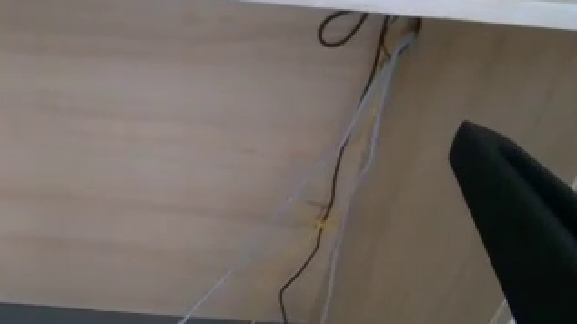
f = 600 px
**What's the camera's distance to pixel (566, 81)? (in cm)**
~56 cm.

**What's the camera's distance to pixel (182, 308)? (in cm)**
~125 cm.

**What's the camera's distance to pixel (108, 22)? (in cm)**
~85 cm.

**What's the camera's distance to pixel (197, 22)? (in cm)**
~87 cm.

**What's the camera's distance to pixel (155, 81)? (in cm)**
~92 cm.

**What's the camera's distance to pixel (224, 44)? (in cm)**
~90 cm.

